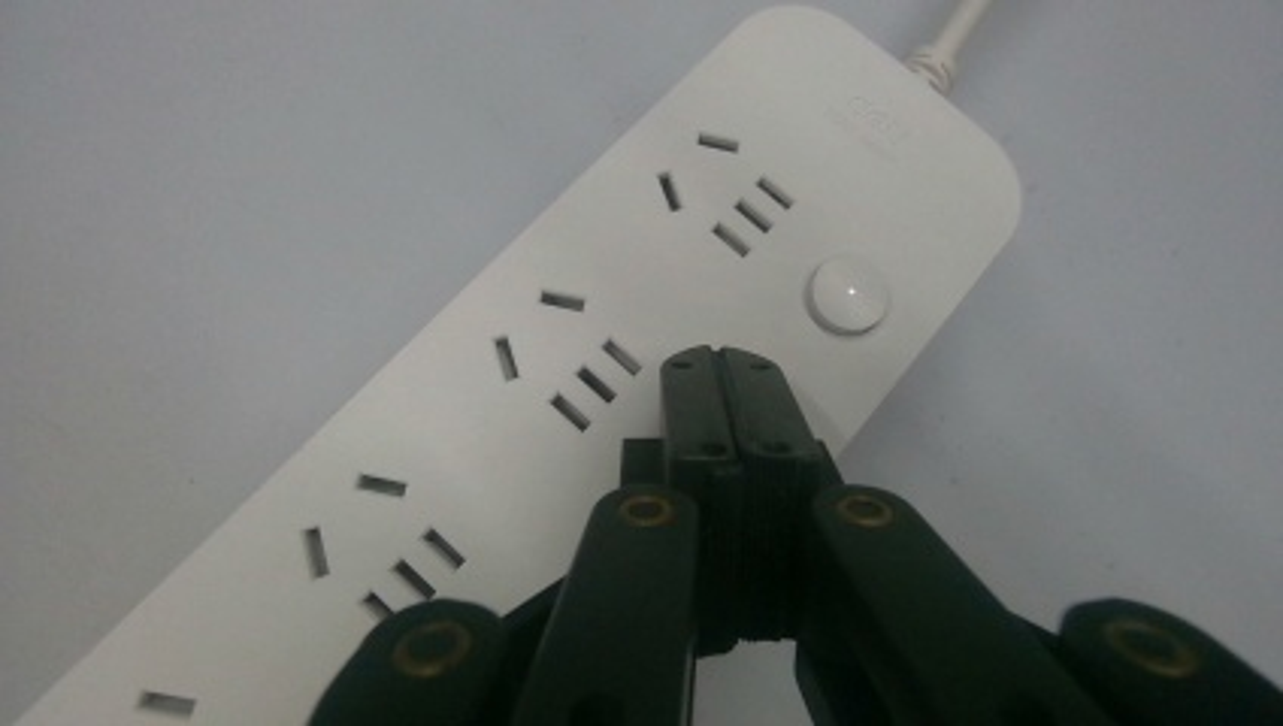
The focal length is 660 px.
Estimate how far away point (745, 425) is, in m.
0.077
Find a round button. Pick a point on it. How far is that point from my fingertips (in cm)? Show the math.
Where the fingertips would meet: at (692, 401), depth: about 11.2 cm
Round button: at (848, 294), depth: about 11.6 cm
Ahead = object depth - fingertip depth = 11.6 - 11.2 = 0.4 cm
Right of the fingertips: about 2.8 cm
Down from the fingertips: about -1.8 cm
Straight-line distance = sqrt(ahead^2 + right^2 + down^2) = sqrt(0.4^2 + 2.8^2 + (-1.8)^2) = 3.4 cm
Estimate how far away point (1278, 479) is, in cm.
14.9
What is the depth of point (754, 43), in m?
0.128
